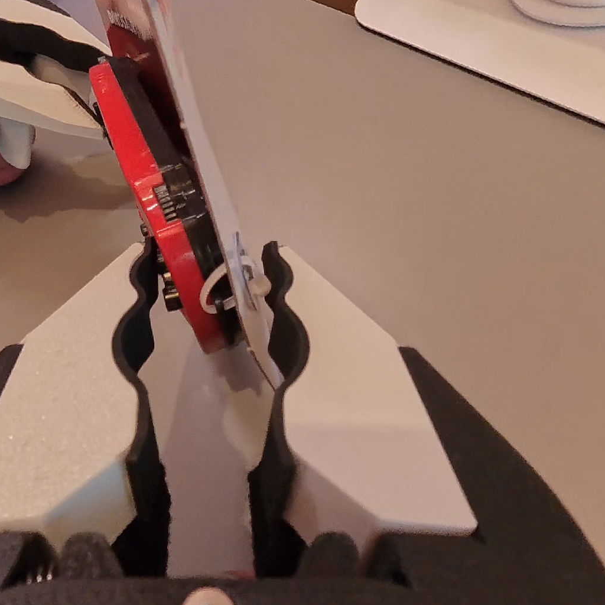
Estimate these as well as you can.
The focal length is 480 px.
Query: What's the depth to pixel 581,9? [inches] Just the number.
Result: 10.7
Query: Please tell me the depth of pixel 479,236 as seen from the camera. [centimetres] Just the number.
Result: 22.3
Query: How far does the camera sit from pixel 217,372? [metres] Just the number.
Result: 0.209
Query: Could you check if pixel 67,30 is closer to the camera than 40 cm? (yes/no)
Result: yes
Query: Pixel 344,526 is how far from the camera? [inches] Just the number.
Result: 2.7
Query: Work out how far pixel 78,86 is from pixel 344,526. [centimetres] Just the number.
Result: 27.1
